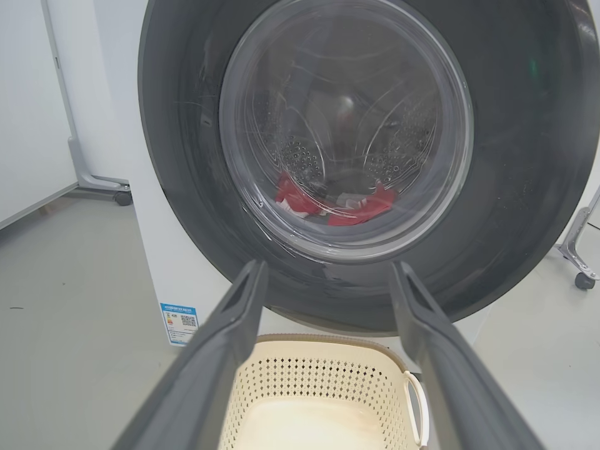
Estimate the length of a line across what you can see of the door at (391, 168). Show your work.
Real span ≈ 46.5 cm
Edge pixels: (152, 168), (591, 168)
Span in the image = 591 − 152 = 439 px
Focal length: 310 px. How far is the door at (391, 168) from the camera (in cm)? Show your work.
Distance = focal length × real span ÷ span in the image = 310 × 46.5 ÷ 439 = 32.8 cm
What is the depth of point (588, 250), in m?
1.198
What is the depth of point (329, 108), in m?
0.408
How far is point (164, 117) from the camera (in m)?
0.339
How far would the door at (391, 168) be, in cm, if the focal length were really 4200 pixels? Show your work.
Distance = focal length × real span ÷ span in the image = 4200 × 46.5 ÷ 439 = 444.9 cm
